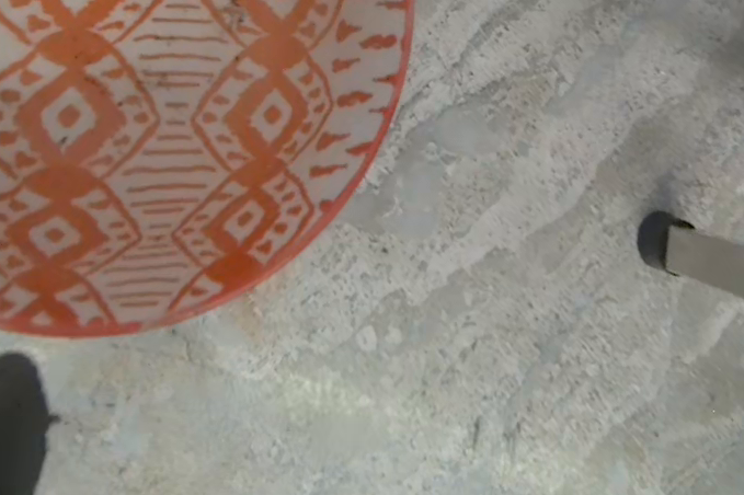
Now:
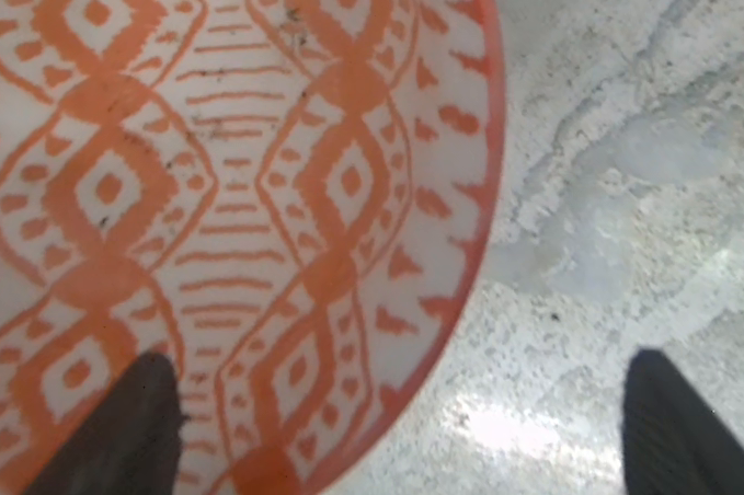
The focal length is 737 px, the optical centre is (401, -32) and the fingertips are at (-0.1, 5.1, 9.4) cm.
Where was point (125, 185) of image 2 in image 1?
[82, 115]
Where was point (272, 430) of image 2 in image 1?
[233, 247]
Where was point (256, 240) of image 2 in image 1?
[191, 159]
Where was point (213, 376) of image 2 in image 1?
[169, 235]
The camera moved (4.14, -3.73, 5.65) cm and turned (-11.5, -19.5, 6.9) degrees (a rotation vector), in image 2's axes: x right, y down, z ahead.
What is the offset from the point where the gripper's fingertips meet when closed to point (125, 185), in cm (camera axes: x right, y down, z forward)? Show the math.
In image 1: (82, 115)
Lens distortion: small
With the camera's turn undone = (82, 115) rotated by (11.5, 19.5, -6.9) degrees = (364, -22)
Disparity in x = 364 - 125 = 239 px
Pixels from centre = 364 - 401 = -37 px
Depth = (focal length · move right - pixels from centre · move ahead) / disparity = (737 · 4.14 - (-37) · 5.65) / 239 = (3051.18 - (-209.05)) / 239 = 3260.23 / 239 = 13.6 cm
Right of the camera ≈ -5.1 cm
Down from the camera ≈ 3.7 cm
Offset = (right, down, depth) - fingertips = (-5.1, 3.7, 13.6) - (-0.1, 5.1, 9.4) = (-5.0, -1.4, 4.2) cm
Between the fingers? no
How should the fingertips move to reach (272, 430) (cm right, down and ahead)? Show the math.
In image 1: (233, 247)
Lens distortion: small
With the camera's turn undone = (233, 247) rotated by (11.5, 19.5, -6.9) degrees = (513, 87)
Disparity in y = 87 - 430 = -343 px
Pixels from centre = 87 - (-32) = 119 px
Depth = (focal length · move down - pixels from centre · move ahead) / disparity = (737 · (-3.73) - 119 · 5.65) / (-343) = (-2749.01 - 672.35) / (-343) = -3421.36 / (-343) = 10.0 cm
Right of the camera ≈ -1.7 cm
Down from the camera ≈ 5.8 cm
Offset = (right, down, depth) - fingertips = (-1.7, 5.8, 10.0) - (-0.1, 5.1, 9.4) = (-1.6, 0.7, 0.6) cm
Between the fingers? yes
